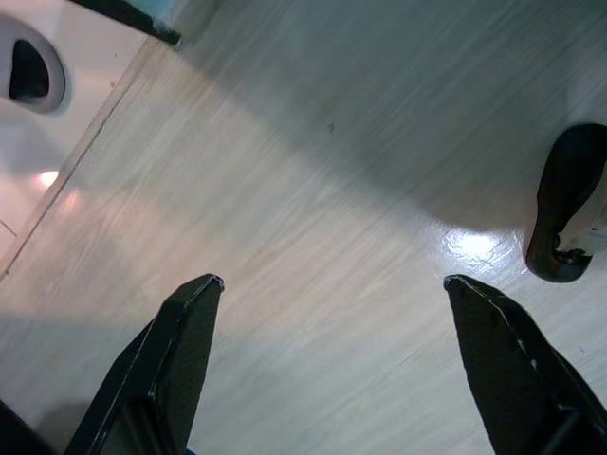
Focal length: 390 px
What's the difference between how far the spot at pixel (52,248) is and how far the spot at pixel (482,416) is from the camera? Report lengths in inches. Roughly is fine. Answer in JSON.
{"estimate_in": 23}

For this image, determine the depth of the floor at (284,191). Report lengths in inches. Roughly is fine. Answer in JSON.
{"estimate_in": 22}

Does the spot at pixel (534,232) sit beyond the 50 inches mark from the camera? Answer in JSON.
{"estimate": false}

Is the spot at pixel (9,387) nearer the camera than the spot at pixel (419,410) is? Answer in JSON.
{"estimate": false}

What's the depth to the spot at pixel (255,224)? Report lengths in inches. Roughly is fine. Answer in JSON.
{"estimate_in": 23}

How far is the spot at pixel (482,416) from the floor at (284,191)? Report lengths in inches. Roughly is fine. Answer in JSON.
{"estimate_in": 19}

